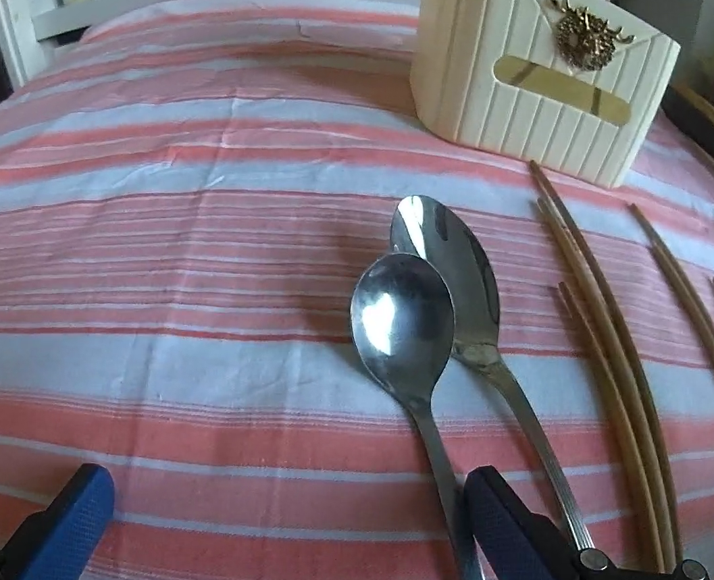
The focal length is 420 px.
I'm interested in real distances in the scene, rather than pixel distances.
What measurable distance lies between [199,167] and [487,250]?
14.4 cm

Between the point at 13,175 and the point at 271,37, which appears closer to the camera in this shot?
the point at 13,175

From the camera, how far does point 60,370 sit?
0.113 metres

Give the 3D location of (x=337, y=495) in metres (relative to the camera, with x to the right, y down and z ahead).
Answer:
(-0.004, 0.055, 0.103)

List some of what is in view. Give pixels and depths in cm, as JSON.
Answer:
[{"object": "cream utensil holder", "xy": [540, 88], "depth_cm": 21.0}, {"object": "striped tablecloth", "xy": [155, 283], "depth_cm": 14.3}]

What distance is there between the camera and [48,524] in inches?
2.34

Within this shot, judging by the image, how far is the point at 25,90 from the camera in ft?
1.001

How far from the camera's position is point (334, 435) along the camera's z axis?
0.115 m

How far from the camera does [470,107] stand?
228 millimetres

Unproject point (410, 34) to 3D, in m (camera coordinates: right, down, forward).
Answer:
(0.078, -0.317, 0.445)

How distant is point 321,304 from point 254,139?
12.3 cm

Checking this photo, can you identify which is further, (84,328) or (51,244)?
(51,244)

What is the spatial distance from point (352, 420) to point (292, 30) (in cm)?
44.5

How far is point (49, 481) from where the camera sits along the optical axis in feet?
0.289

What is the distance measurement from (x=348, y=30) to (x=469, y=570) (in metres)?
0.512

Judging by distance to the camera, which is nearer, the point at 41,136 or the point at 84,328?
the point at 84,328

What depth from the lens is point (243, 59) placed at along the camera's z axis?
0.321 m

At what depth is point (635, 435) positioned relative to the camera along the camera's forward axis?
4.99 inches
